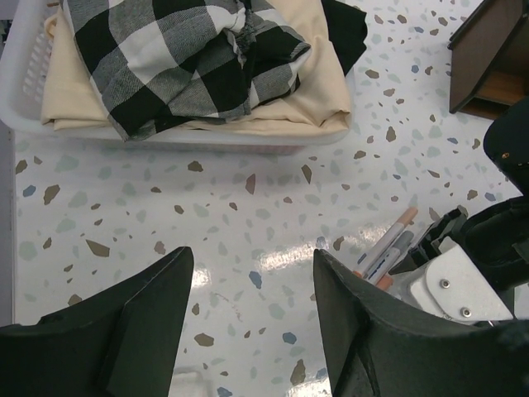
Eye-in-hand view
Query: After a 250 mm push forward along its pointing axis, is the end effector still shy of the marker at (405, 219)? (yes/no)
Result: No
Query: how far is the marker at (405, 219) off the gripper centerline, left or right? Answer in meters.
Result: 0.181 m to the right
